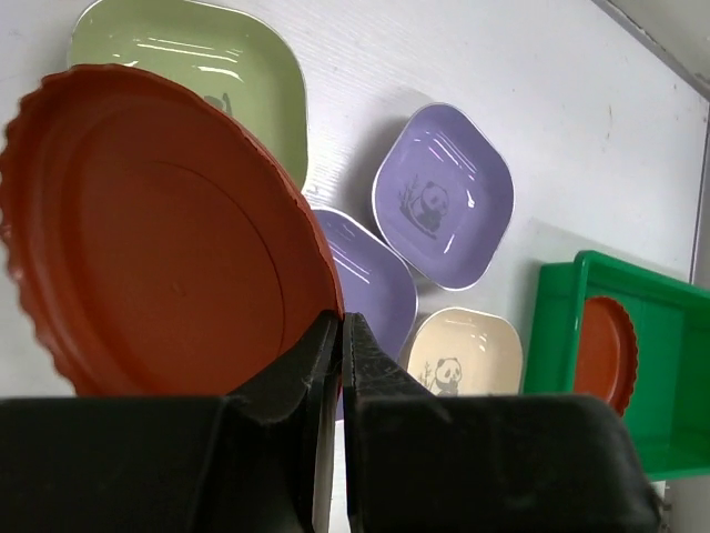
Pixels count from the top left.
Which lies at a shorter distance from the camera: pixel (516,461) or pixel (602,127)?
pixel (516,461)
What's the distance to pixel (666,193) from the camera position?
629 millimetres
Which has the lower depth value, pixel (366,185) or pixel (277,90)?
pixel (277,90)
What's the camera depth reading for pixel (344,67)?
360 millimetres
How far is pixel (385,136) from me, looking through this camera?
382 millimetres
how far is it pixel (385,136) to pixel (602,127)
336 millimetres
